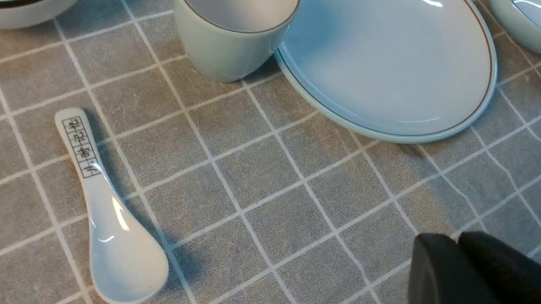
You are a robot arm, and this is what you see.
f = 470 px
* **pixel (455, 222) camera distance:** 325 millimeters.
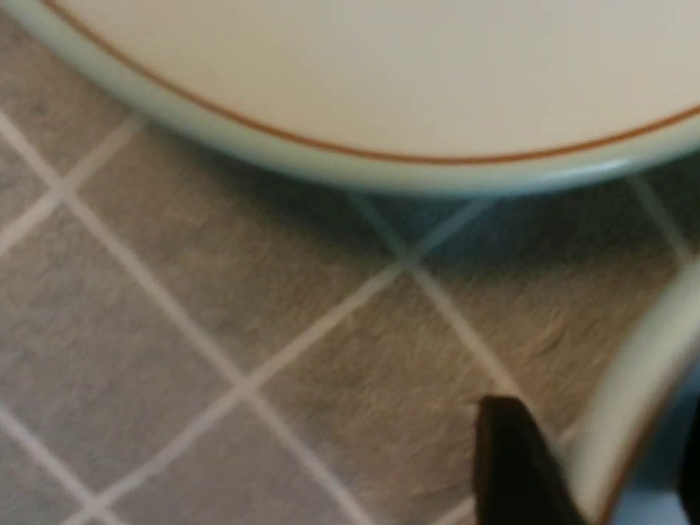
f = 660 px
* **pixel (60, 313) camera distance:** 118 millimeters.
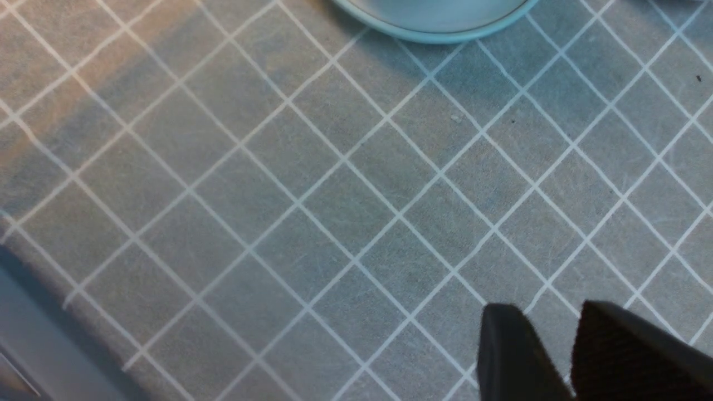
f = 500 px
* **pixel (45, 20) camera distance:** 285 millimeters.
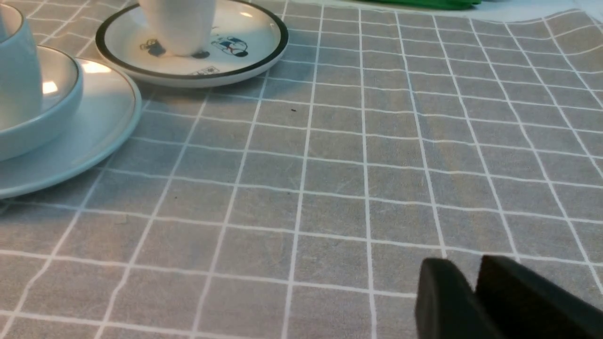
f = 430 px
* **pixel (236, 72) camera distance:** 376 millimeters.
